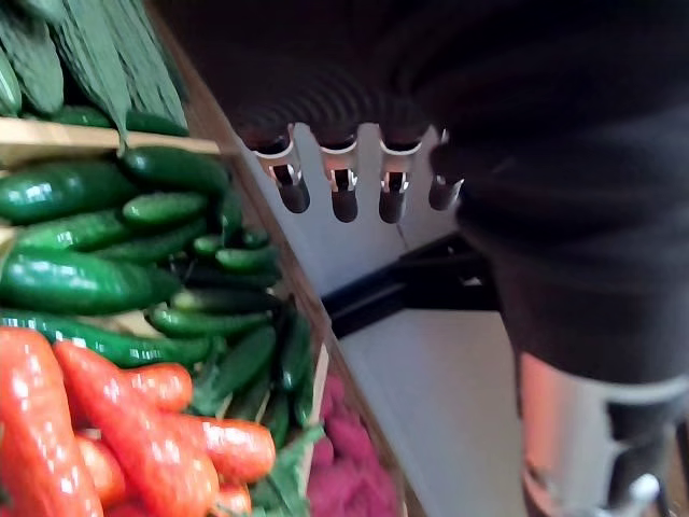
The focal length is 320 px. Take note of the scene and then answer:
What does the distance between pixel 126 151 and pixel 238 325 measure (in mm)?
227

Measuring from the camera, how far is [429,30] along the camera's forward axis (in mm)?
48

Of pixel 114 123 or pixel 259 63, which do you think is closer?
pixel 259 63

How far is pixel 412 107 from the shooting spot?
67 mm

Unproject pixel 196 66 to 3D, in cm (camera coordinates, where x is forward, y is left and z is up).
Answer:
(6.9, 3.3, 4.3)

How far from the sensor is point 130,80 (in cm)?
37.2

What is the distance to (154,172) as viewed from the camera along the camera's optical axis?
346 millimetres

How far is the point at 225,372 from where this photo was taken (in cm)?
36.9

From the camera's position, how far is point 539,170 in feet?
0.175

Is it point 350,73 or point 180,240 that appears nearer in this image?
point 350,73

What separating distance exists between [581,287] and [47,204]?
1.166 feet

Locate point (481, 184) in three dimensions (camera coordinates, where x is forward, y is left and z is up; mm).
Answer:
(62, -24, 16)

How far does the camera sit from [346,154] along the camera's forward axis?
0.165 m

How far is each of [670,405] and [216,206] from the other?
0.452 m

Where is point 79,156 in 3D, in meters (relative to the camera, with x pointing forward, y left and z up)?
(0.296, 0.249, 0.102)

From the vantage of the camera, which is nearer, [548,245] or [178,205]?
[548,245]

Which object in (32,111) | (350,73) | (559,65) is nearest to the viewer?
(559,65)

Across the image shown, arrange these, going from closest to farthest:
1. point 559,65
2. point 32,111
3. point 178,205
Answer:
point 559,65
point 32,111
point 178,205

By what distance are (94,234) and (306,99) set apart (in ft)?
1.017

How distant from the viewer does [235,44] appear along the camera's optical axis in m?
0.062

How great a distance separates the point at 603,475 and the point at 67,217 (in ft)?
1.244

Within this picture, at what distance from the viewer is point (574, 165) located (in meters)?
0.051

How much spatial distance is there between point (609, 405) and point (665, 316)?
0.078 feet
